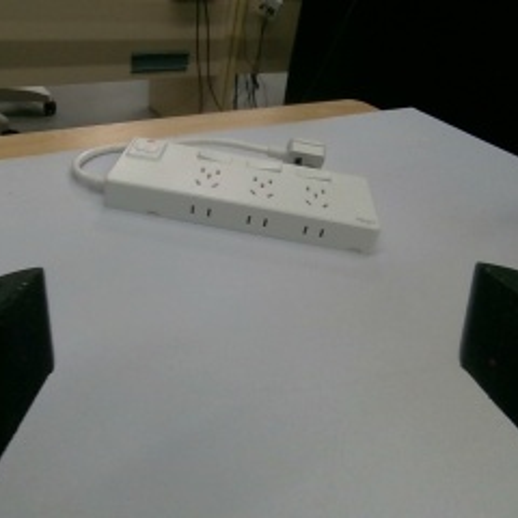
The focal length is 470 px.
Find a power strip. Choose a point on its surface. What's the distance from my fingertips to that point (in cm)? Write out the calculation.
Where the fingertips would meet: pixel (247, 290), depth: about 11.4 cm
Power strip: pixel (173, 180), depth: about 37.1 cm
Ahead = object depth - fingertip depth = 37.1 - 11.4 = 25.7 cm
Right of the fingertips: about -3.7 cm
Down from the fingertips: about -7.0 cm
Straight-line distance = sqrt(ahead^2 + right^2 + down^2) = sqrt(25.7^2 + (-3.7)^2 + (-7.0)^2) = 26.9 cm
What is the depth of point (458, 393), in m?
0.265
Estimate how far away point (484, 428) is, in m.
0.248
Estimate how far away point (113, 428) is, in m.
0.222
